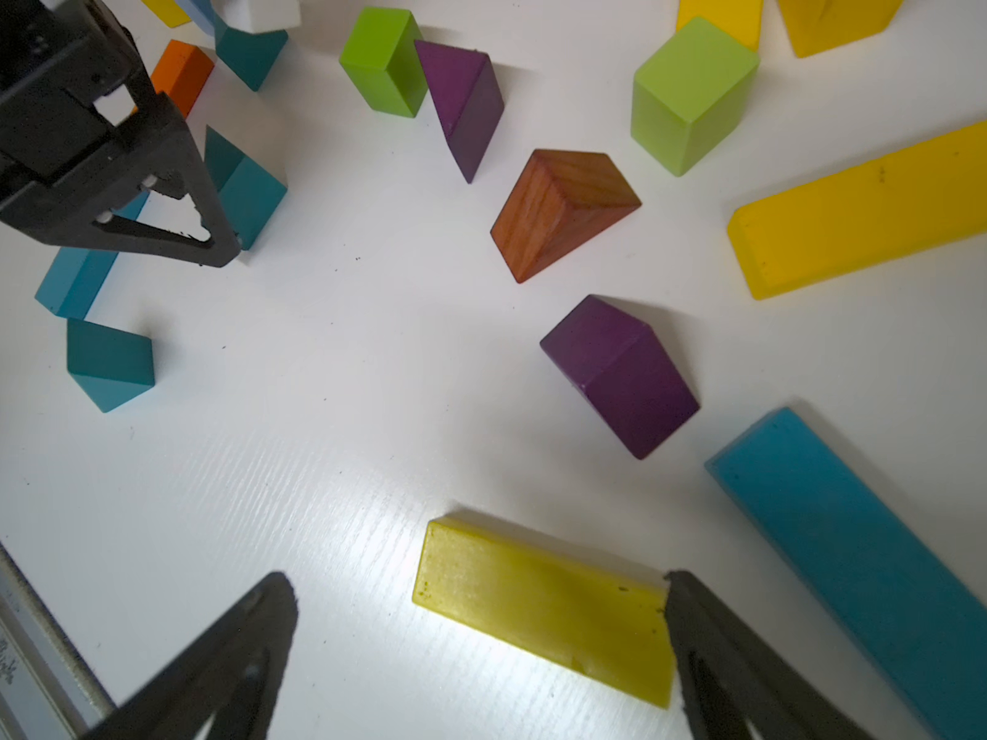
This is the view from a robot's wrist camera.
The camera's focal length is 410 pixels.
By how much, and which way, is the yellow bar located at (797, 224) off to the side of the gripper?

108 millimeters right.

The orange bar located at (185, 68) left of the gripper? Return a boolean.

True

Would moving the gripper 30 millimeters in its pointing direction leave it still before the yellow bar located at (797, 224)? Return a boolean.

True

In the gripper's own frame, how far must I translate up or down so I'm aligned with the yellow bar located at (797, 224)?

64 millimeters up.

